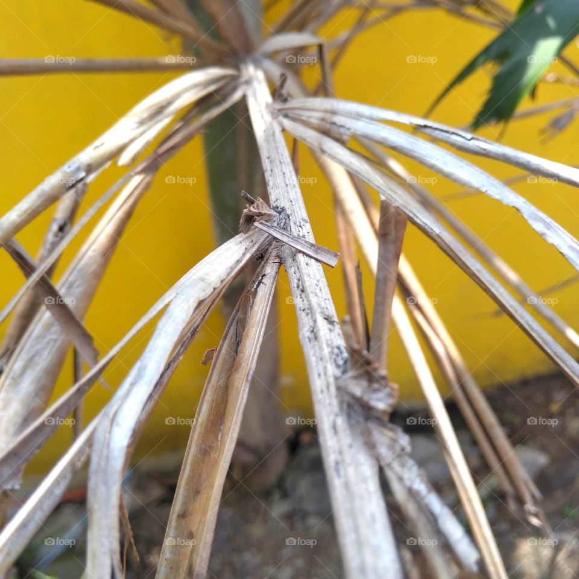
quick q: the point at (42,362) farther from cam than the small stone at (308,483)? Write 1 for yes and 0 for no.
0
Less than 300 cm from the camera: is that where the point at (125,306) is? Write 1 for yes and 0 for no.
1
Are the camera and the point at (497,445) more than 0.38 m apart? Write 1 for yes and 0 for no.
1
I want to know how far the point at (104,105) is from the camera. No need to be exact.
About 94 cm.
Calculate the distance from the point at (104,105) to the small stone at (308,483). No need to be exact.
About 56 cm.
